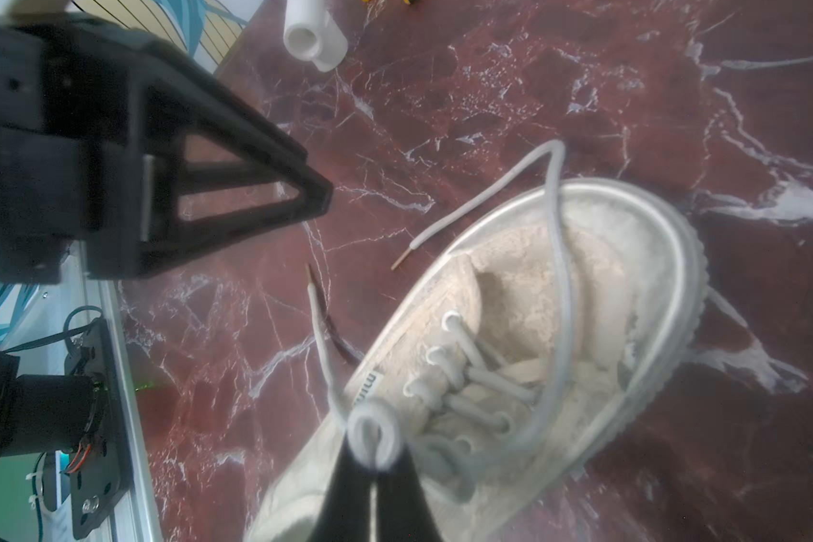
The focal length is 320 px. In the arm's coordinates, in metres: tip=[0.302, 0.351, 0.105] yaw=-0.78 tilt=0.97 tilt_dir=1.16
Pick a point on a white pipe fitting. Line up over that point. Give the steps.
White pipe fitting: at (315, 41)
Going straight down, the gripper lands at: (408, 428)
Gap right in the image ≈ -0.083 m
Gap up in the image ≈ 0.276 m
Image right, in the arm's axes = (cos(yaw), sin(yaw)) = (cos(-0.78), sin(-0.78)) = (0.711, -0.703)
Image up, in the arm's axes = (-sin(yaw), cos(yaw)) = (0.703, 0.711)
Move = gap right × image right + gap up × image up = -0.083 × (0.711, -0.703) + 0.276 × (0.703, 0.711) = (0.135, 0.255) m
New position = tip + move = (0.302, 0.351) + (0.135, 0.255) = (0.437, 0.606) m
Distance to move = √(0.135² + 0.255²) = 0.289 m
Already lined up (within 0.02 m)? 0.289 ≥ 0.02, so no
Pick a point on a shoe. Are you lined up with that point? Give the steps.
Shoe: at (536, 336)
Going straight down, the gripper lands at: (408, 428)
Gap right in the image ≈ 0.048 m
Gap up in the image ≈ 0.032 m
Image right, in the arm's axes = (cos(yaw), sin(yaw)) = (cos(-0.78), sin(-0.78)) = (0.711, -0.703)
Image up, in the arm's axes = (-sin(yaw), cos(yaw)) = (0.703, 0.711)
Move = gap right × image right + gap up × image up = 0.048 × (0.711, -0.703) + 0.032 × (0.703, 0.711) = (0.057, -0.011) m
New position = tip + move = (0.302, 0.351) + (0.057, -0.011) = (0.359, 0.340) m
Distance to move = √(0.057² + (-0.011)²) = 0.058 m
Lined up (within 0.02 m)? 0.058 ≥ 0.02, so no
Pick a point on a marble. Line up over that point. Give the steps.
Marble: at (673, 67)
Going straight down, the gripper lands at: (408, 428)
Gap right in the image ≈ 0.135 m
Gap up in the image ≈ 0.158 m
Image right, in the arm's axes = (cos(yaw), sin(yaw)) = (cos(-0.78), sin(-0.78)) = (0.711, -0.703)
Image up, in the arm's axes = (-sin(yaw), cos(yaw)) = (0.703, 0.711)
Move = gap right × image right + gap up × image up = 0.135 × (0.711, -0.703) + 0.158 × (0.703, 0.711) = (0.207, 0.017) m
New position = tip + move = (0.302, 0.351) + (0.207, 0.017) = (0.509, 0.368) m
Distance to move = √(0.207² + 0.017²) = 0.208 m
Already lined up (within 0.02 m)? 0.208 ≥ 0.02, so no
